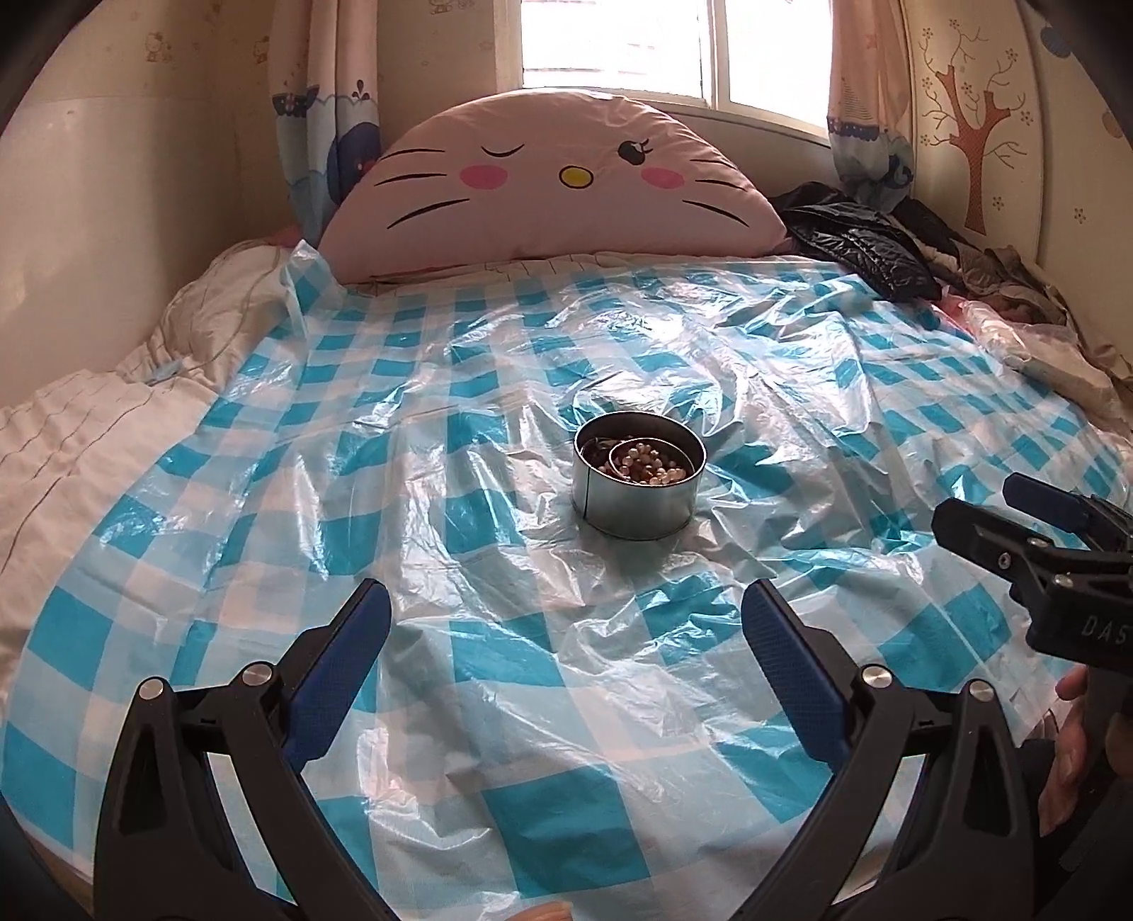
> For a two-finger grasp, how wide is the silver tin at <623, 509>?
[a] 19 cm
[b] 9 cm
b
> Which is at a greater distance from the camera, the pink cat-face pillow at <529, 174> or the blue-and-white checked plastic sheet at <568, 720>?
[a] the pink cat-face pillow
[b] the blue-and-white checked plastic sheet
a
> I want to know how far the silver tin at <623, 509> is from the camera.
[a] 17 cm
[b] 29 cm
b
